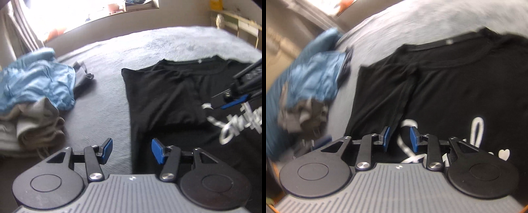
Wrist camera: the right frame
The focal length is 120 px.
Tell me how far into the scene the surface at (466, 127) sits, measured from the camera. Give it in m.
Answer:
around 0.150 m
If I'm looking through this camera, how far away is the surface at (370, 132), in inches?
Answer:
around 9.0 in
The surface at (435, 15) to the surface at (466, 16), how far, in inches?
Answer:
around 3.9 in
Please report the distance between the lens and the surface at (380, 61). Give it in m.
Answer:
around 0.313 m
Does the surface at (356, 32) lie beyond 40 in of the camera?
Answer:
no
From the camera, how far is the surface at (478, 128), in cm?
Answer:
around 14.0 cm
